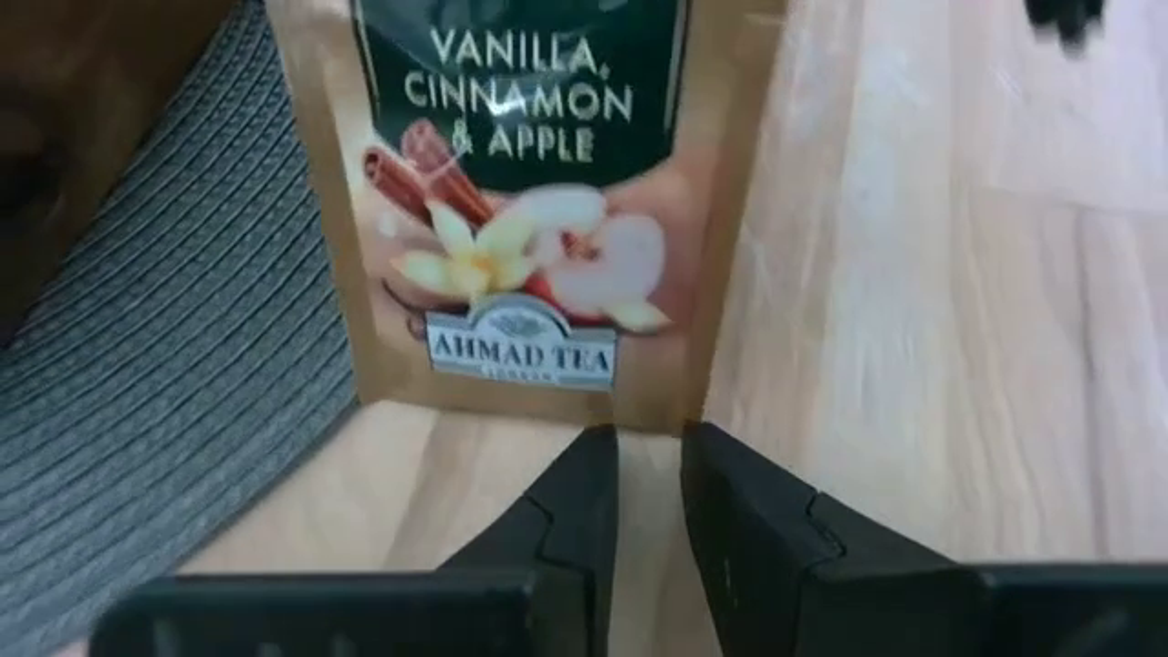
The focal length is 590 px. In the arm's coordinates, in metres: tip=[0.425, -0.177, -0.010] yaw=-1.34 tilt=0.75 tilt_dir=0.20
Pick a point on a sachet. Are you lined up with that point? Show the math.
Sachet: pixel (521, 201)
Where the gripper would land, going straight down: (643, 437)
Offset right in the picture ≈ -0.020 m
Offset up in the picture ≈ 0.020 m
Picture right, in the arm's axes = (cos(yaw), sin(yaw)) = (cos(-1.34), sin(-1.34)) = (0.229, -0.973)
Picture up, in the arm's axes = (-sin(yaw), cos(yaw)) = (0.973, 0.229)
Move = offset right * picture right + offset up * picture up = -0.020 * (0.229, -0.973) + 0.020 * (0.973, 0.229) = (0.015, 0.024) m
Goal = tip + move = (0.425, -0.177) + (0.015, 0.024) = (0.440, -0.153) m
Distance to move = sqrt(0.015^2 + 0.024^2) = 0.028 m
Lined up (within 0.02 m)? 0.028 >= 0.02, so no
